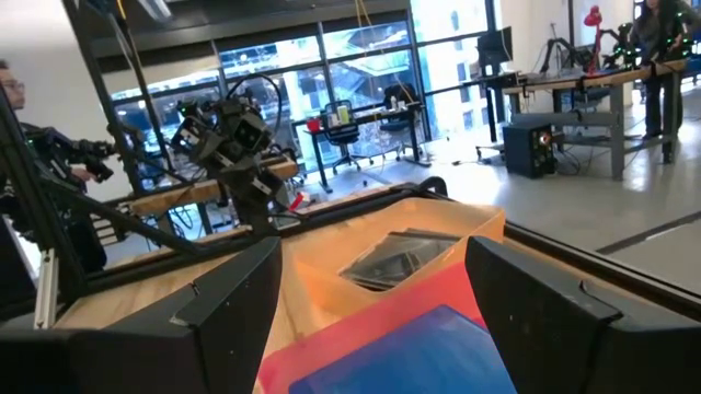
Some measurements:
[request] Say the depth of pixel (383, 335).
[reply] 1.1 feet.
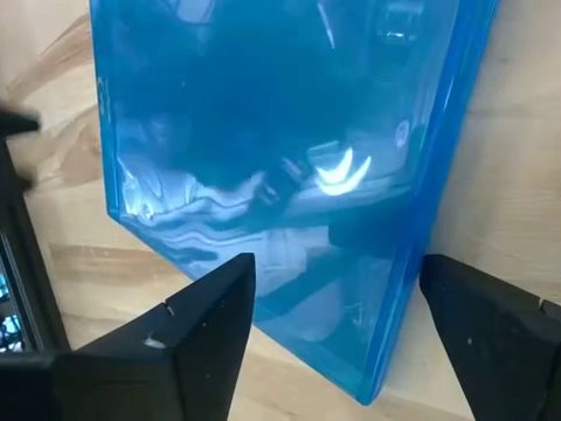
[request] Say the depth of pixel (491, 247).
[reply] 0.3 feet.
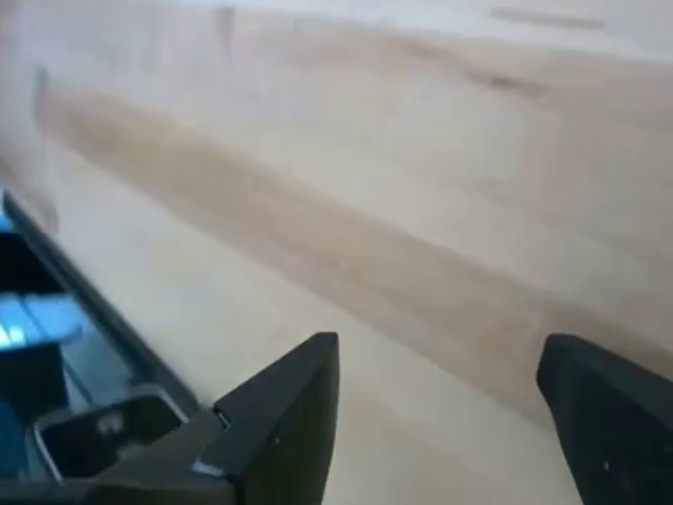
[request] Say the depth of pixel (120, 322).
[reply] 0.8 feet.
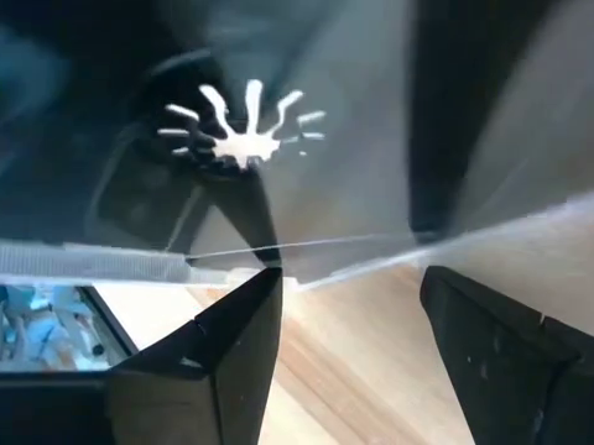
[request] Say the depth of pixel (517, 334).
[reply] 0.2 feet.
